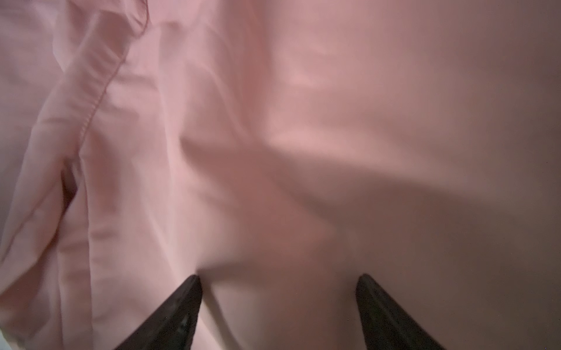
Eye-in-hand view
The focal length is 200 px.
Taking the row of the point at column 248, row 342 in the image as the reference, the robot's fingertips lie above it.
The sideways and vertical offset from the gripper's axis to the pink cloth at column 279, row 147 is 1 millimetre to the right and 51 millimetres up.
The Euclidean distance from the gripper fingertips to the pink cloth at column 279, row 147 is 63 millimetres.
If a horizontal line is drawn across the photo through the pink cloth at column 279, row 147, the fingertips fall below it.
